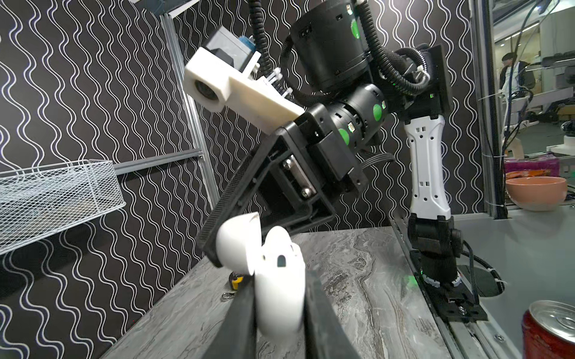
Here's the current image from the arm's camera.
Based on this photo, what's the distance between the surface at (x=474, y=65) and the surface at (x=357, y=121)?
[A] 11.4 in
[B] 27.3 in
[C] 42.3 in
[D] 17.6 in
[B] 27.3 in

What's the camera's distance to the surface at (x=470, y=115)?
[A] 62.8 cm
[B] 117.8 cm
[A] 62.8 cm

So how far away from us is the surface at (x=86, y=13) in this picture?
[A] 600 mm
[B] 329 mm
[A] 600 mm

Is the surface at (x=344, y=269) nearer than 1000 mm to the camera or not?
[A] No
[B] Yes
[B] Yes

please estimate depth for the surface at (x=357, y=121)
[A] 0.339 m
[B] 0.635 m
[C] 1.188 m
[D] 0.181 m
[D] 0.181 m

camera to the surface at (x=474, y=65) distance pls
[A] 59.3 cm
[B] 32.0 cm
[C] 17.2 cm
[A] 59.3 cm

